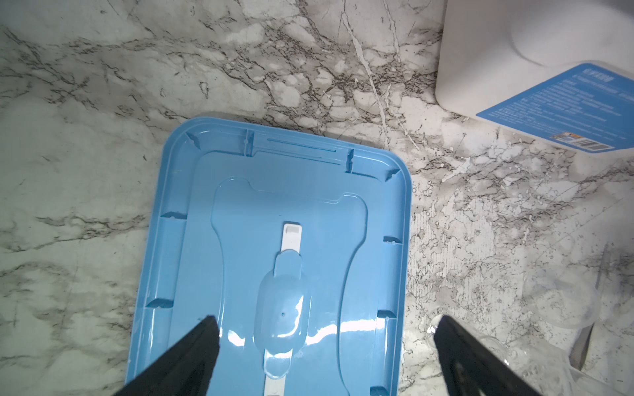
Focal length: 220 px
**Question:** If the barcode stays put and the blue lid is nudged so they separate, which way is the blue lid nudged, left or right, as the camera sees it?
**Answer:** left

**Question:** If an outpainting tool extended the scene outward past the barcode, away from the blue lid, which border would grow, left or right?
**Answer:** right

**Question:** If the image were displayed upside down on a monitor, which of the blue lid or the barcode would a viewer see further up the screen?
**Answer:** the blue lid

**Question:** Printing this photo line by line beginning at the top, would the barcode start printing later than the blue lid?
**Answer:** no

